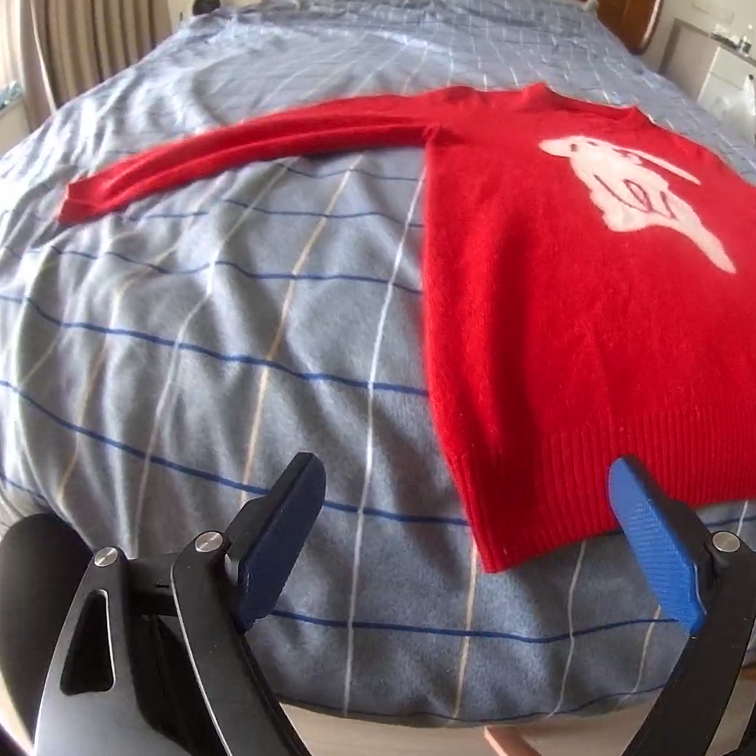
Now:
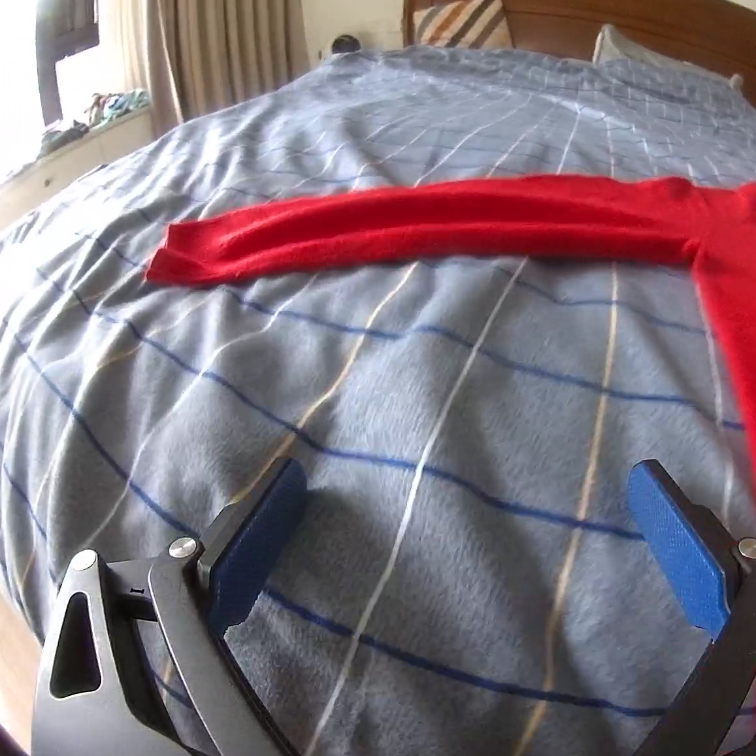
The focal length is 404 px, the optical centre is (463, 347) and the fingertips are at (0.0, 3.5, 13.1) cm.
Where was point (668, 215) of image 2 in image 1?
[431, 114]
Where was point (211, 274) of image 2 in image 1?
[102, 208]
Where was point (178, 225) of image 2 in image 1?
[74, 183]
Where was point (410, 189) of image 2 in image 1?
[231, 127]
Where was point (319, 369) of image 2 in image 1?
[167, 238]
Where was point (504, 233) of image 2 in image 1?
[286, 143]
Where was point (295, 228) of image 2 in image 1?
[154, 166]
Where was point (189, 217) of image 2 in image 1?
[81, 177]
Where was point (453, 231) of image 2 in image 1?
[253, 148]
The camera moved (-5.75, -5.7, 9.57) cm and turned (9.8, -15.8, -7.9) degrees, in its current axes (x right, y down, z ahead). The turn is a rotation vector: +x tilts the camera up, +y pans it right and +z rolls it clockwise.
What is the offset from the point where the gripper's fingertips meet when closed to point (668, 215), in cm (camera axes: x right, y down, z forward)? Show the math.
Match in image 1: (431, 114)
Lens distortion: too large to triangulate
Estimated depth ≈ 24.9 cm
Right of the camera ≈ 14.5 cm
Down from the camera ≈ -9.3 cm
From the fingertips = (right, down, depth) - fingertips = (14.5, -9.3, 24.9) - (0.0, 3.5, 13.1) = (14.5, -12.8, 11.8) cm
Between the fingers? no
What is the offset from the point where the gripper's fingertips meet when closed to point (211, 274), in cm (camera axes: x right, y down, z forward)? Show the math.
Match in image 1: (102, 208)
Lens distortion: too large to triangulate
Estimated depth ≈ 18.2 cm
Right of the camera ≈ -13.4 cm
Down from the camera ≈ -3.8 cm
From the fingertips = (right, down, depth) - fingertips = (-13.4, -3.8, 18.2) - (0.0, 3.5, 13.1) = (-13.4, -7.3, 5.1) cm
Between the fingers? no
